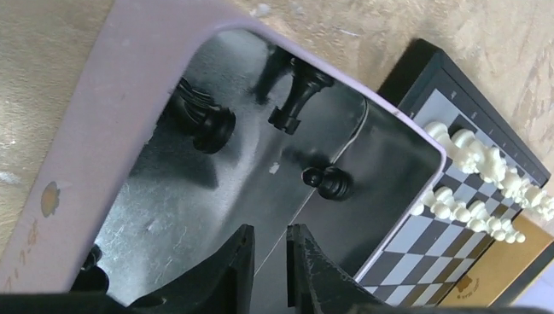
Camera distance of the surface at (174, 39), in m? Roughly 0.071 metres from the viewpoint.
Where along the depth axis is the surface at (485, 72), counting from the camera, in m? Roughly 0.211 metres from the viewpoint.
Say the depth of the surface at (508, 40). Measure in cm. 20.5 centimetres from the camera.
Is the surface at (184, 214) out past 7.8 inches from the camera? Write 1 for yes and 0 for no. 0
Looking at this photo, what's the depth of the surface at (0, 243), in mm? Estimated at 122 millimetres.
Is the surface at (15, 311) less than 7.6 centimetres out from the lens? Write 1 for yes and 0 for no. 1
